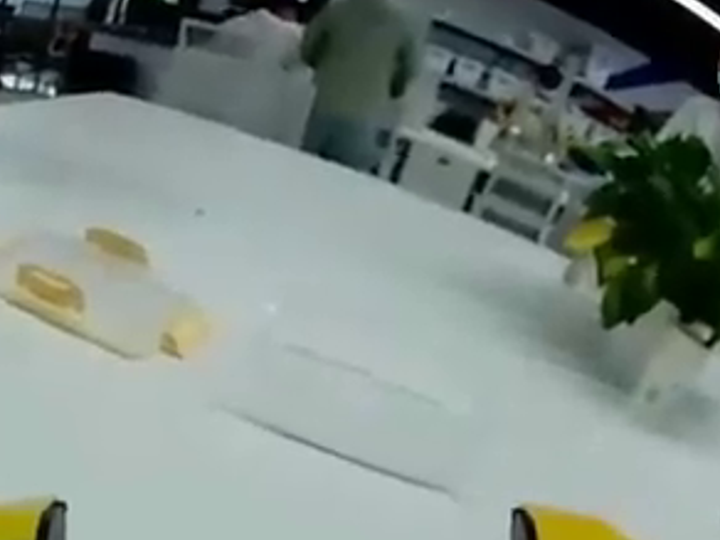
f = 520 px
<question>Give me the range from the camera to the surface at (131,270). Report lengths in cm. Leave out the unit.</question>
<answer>43</answer>
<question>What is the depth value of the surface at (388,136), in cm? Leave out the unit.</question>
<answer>293</answer>
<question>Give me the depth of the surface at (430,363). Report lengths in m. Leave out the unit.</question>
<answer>0.49</answer>
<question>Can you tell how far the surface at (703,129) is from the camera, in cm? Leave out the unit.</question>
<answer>130</answer>
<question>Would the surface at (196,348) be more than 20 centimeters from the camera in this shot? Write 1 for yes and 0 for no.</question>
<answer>1</answer>
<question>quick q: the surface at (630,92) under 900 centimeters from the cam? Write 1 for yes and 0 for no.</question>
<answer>1</answer>
